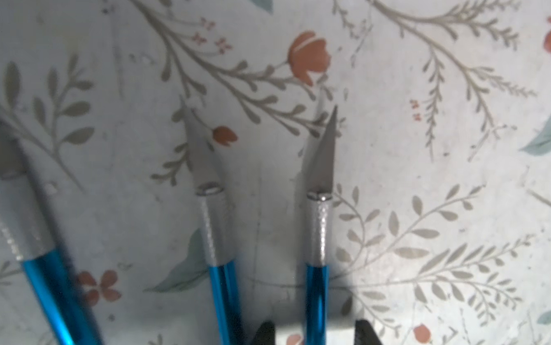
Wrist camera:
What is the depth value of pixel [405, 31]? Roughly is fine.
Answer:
Close to 7 cm.
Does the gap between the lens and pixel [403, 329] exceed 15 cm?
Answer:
no
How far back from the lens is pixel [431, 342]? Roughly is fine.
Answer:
Roughly 10 cm.
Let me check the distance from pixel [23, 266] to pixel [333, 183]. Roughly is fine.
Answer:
Estimated: 9 cm.
